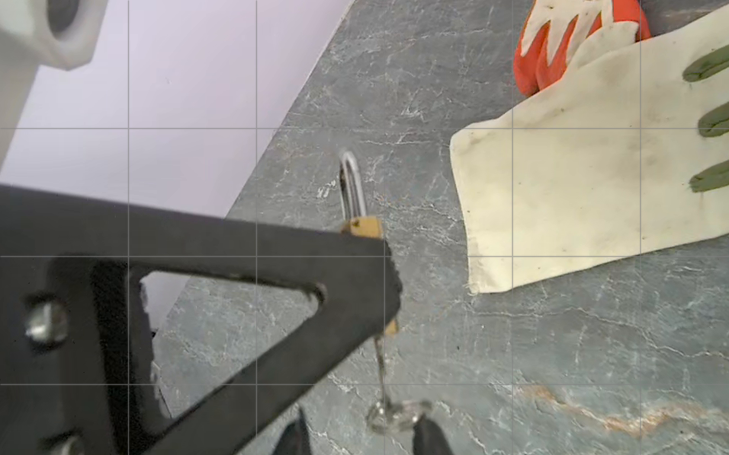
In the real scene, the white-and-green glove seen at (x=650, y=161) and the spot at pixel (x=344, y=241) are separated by 28.6 centimetres, point to point.
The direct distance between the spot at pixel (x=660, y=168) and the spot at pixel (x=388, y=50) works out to 33.1 centimetres.
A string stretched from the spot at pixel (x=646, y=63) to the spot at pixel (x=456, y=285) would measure 19.6 centimetres.
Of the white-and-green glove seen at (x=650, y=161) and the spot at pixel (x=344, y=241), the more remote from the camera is the white-and-green glove seen at (x=650, y=161).
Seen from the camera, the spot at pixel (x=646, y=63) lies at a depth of 33.3 centimetres.
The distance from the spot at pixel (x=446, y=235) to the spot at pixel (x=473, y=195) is 4.0 centimetres.
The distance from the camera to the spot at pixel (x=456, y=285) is 39.9 centimetres.
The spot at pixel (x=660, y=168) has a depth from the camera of 32.3 centimetres.
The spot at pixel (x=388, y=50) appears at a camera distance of 56.8 centimetres.
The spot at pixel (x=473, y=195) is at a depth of 40.3 centimetres.
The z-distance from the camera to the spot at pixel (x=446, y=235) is 42.2 centimetres.
